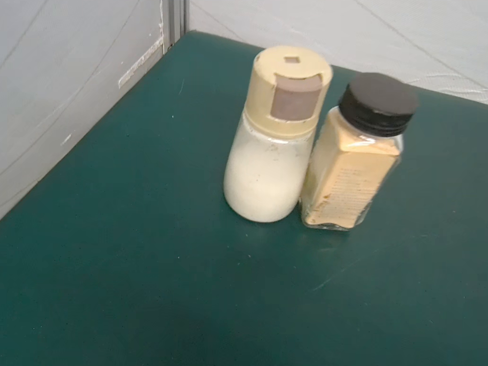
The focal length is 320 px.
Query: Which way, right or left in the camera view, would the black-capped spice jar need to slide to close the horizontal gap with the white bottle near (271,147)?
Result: Left
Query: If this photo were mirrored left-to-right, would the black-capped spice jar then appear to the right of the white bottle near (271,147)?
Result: No
